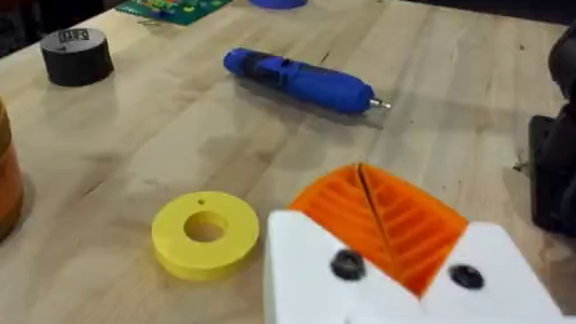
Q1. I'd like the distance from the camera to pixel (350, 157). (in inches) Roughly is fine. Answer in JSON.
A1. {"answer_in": 19}

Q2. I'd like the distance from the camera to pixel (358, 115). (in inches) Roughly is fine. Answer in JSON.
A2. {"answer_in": 22}

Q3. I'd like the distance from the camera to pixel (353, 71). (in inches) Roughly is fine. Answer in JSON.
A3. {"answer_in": 26}

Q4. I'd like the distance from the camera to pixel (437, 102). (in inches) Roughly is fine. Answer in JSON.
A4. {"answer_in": 24}

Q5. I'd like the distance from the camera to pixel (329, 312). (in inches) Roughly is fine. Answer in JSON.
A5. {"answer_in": 4}

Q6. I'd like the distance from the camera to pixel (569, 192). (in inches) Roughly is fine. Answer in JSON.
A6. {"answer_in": 17}

